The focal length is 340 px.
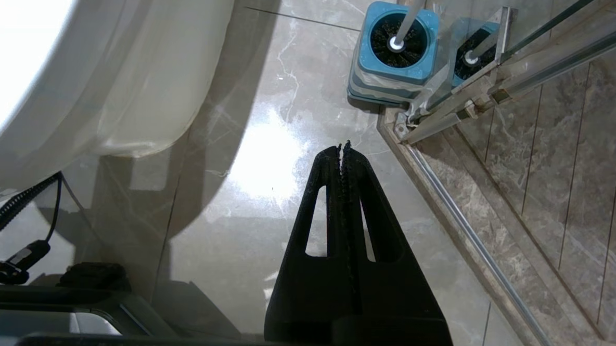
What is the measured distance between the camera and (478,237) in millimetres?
556

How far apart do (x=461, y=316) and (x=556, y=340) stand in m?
0.145

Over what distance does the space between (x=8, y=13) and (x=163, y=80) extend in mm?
268

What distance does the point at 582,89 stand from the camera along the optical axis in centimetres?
61.1

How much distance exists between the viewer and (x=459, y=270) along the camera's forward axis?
59.1cm

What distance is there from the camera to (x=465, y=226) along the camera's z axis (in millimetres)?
557

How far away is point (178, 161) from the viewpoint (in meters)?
0.613

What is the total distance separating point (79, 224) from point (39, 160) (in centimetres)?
40.5

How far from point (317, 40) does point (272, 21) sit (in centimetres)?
9.1

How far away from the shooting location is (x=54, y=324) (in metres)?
0.354

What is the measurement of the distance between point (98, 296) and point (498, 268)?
1.920 ft

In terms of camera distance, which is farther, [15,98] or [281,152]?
[281,152]

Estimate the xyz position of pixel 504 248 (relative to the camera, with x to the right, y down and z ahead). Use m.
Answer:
(0.328, 0.125, 0.556)

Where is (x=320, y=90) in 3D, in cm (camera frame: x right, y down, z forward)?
(2.2, -15.4, 62.3)

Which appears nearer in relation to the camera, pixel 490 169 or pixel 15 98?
pixel 15 98

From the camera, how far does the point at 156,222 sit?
612 millimetres

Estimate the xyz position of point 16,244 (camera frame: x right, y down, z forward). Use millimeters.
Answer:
(-538, 133, 604)

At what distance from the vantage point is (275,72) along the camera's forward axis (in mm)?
622

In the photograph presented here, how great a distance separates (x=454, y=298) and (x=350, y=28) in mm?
530

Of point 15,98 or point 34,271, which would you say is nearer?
point 15,98

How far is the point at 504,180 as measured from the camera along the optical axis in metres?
0.586
